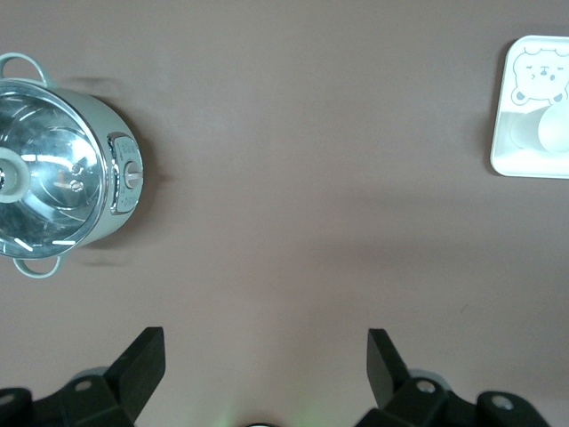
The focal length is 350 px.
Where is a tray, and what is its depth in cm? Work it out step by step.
Position in the image: (508, 97)
Edge pixels: (529, 36), (529, 177)
Span in pixels = 177 - 36 = 141 px
Real span ≈ 22.5 cm
Depth = focal length × real span / span in pixels = 350 × 22.5 / 141 = 55.9 cm
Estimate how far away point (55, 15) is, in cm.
55.1
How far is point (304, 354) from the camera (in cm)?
65.9
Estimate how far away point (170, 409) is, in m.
0.685
